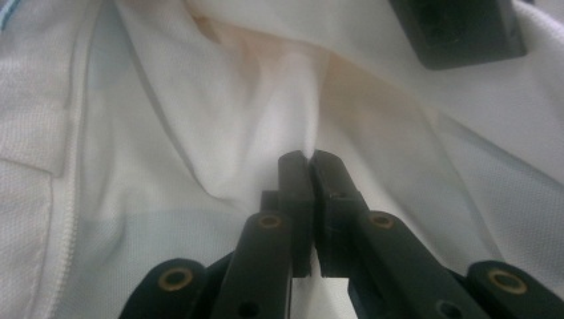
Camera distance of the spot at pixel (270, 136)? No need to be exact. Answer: around 12 cm
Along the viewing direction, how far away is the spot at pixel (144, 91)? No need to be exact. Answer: around 13 cm
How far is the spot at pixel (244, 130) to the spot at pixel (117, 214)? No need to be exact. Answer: around 6 cm
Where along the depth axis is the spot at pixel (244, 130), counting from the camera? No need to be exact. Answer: around 13 cm
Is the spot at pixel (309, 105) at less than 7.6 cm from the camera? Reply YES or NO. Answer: NO
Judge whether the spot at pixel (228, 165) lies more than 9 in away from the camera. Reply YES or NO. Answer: NO
